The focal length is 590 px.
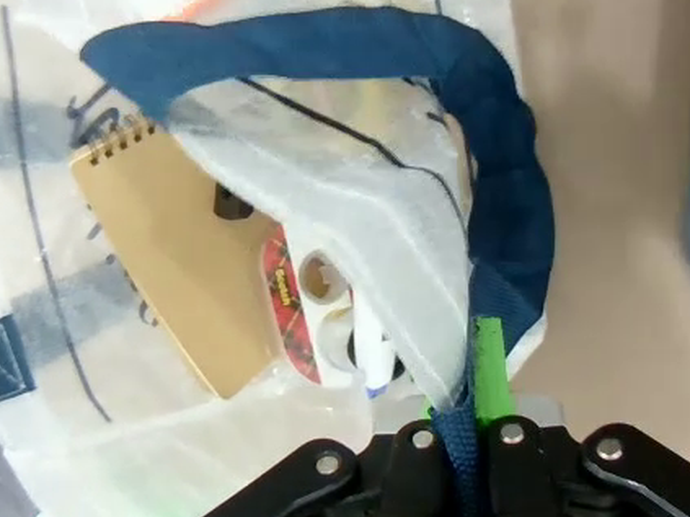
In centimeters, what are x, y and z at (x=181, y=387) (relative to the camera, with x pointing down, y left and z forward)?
(6.5, 8.1, 28.2)

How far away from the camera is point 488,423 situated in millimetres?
110

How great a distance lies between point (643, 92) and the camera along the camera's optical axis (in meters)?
0.285

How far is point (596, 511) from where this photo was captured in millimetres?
92

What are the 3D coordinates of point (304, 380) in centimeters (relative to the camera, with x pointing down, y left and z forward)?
(6.7, 2.2, 31.9)

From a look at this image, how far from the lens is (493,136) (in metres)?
0.243

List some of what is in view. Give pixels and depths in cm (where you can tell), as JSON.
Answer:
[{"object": "tape roll", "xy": [309, 294]}, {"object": "navy handle", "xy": [496, 147]}, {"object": "tan spiral notebook", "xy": [178, 251], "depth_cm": 28.7}]

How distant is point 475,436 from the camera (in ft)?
0.353

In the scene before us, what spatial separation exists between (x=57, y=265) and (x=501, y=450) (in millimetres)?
225

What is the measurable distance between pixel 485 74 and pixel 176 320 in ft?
0.599

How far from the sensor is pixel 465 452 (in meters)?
0.104

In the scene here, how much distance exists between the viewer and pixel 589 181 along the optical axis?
30.9cm

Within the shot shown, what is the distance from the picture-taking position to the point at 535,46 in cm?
29.7

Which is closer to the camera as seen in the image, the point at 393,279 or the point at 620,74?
the point at 393,279

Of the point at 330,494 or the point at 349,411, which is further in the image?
the point at 349,411

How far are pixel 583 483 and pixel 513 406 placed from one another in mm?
27

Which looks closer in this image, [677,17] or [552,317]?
[677,17]

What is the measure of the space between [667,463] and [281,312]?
24.1 cm
